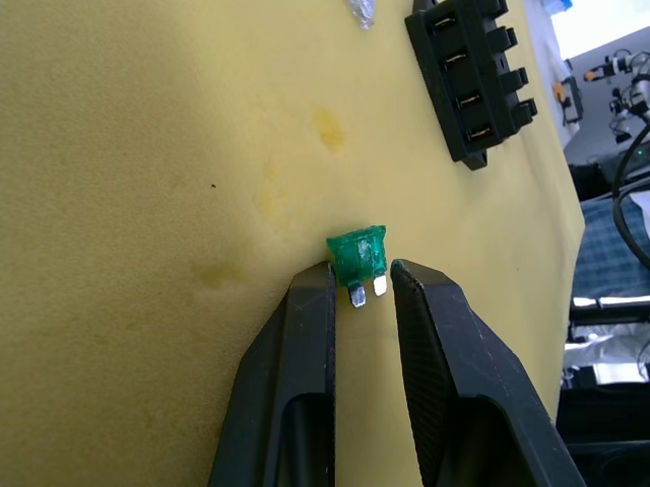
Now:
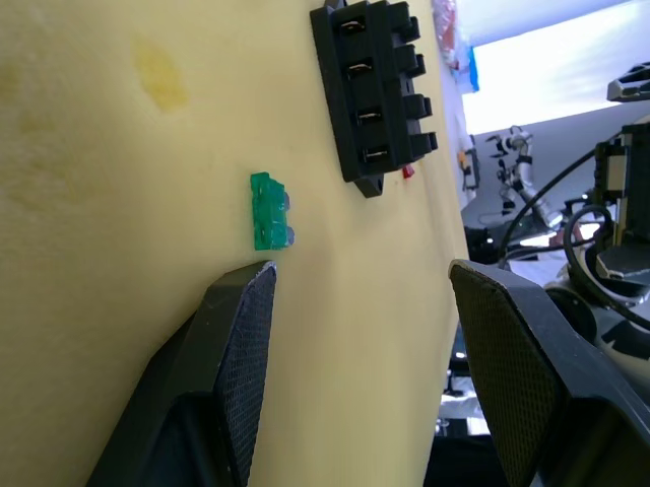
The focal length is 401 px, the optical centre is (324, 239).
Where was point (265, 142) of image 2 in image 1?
[393, 149]
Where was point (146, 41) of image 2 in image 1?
[315, 104]
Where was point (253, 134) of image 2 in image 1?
[384, 146]
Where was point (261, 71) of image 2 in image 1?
[381, 91]
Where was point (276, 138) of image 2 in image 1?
[399, 143]
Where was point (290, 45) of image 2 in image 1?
[395, 57]
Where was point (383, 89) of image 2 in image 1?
[480, 74]
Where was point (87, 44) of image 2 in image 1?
[289, 123]
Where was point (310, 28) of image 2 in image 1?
[407, 34]
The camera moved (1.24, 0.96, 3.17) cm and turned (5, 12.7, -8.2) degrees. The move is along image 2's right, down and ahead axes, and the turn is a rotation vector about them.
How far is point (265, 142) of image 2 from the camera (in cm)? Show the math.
In image 1: (393, 149)
Lens distortion: small
With the camera's turn undone = (393, 149) rotated by (-5, -12.7, 8.2) degrees = (313, 190)
Shift in x = 313 - 265 = 48 px
Pixels from centre = 313 - 324 = -11 px
Depth = (focal length · move right - pixels from centre · move ahead) / shift = (401 · 1.24 - (-11) · 3.17) / 48 = (497.24 - (-34.87)) / 48 = 532.11 / 48 = 11.1 cm
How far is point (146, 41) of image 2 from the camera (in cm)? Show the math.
In image 1: (315, 104)
Lens distortion: small
With the camera's turn undone = (315, 104) rotated by (-5, -12.7, 8.2) degrees = (243, 133)
Shift in x = 243 - 146 = 97 px
Pixels from centre = 243 - 324 = -81 px
Depth = (focal length · move right - pixels from centre · move ahead) / shift = (401 · 1.24 - (-81) · 3.17) / 97 = (497.24 - (-256.77)) / 97 = 754.01 / 97 = 7.8 cm
